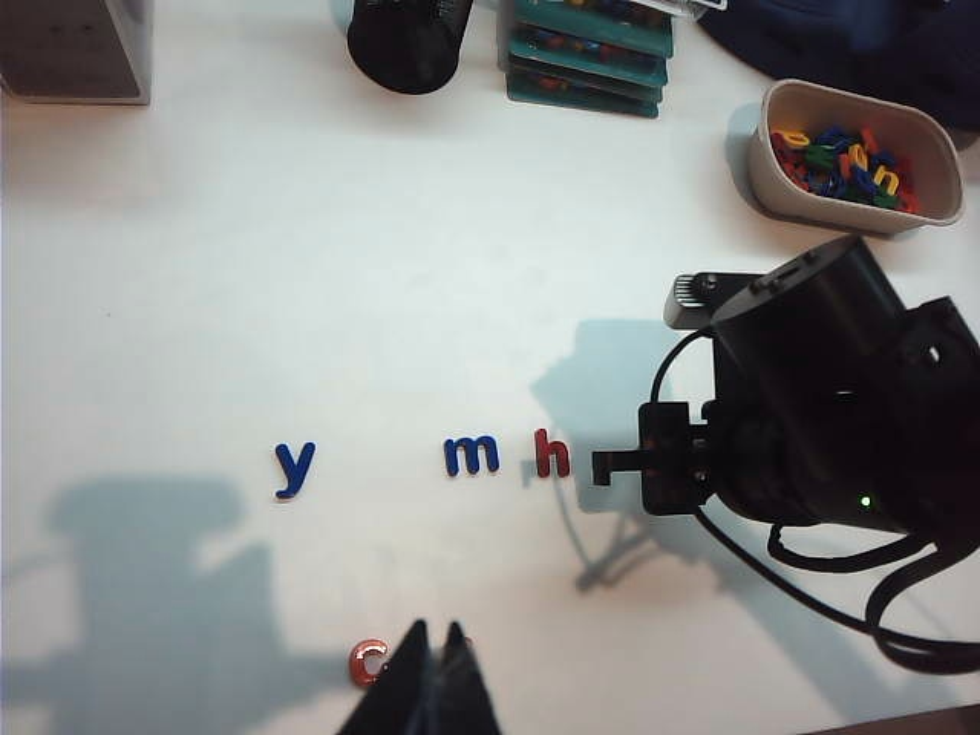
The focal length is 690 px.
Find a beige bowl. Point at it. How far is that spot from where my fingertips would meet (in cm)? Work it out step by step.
Where the fingertips would meet: at (435, 648), depth: about 9.5 cm
Beige bowl: at (793, 106), depth: about 58.2 cm
Ahead = object depth - fingertip depth = 58.2 - 9.5 = 48.7 cm
Right of the fingertips: about 25.1 cm
Down from the fingertips: about -25.7 cm
Straight-line distance = sqrt(ahead^2 + right^2 + down^2) = sqrt(48.7^2 + 25.1^2 + (-25.7)^2) = 60.5 cm
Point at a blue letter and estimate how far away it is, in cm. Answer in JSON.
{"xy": [294, 470], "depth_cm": 41.1}
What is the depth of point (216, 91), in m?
0.483
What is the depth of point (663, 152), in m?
0.570
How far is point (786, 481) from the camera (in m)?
0.300
